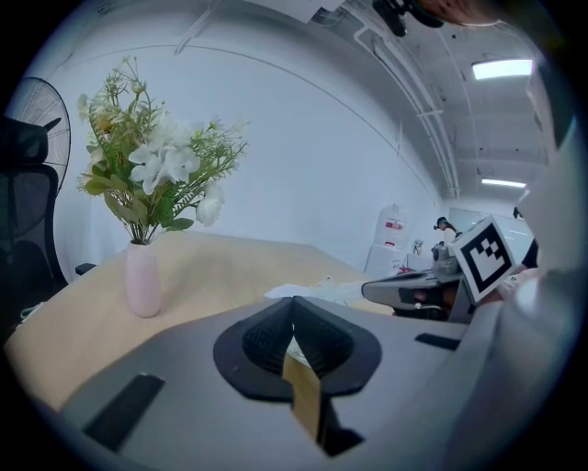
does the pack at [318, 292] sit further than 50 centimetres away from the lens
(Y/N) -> N
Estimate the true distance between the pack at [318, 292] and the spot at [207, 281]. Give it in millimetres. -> 272 millimetres
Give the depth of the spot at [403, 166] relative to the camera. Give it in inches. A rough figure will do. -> 61 inches
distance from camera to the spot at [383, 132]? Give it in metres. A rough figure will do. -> 1.26 metres
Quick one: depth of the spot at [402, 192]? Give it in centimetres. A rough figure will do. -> 160 centimetres
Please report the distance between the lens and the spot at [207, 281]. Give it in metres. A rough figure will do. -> 0.30 metres
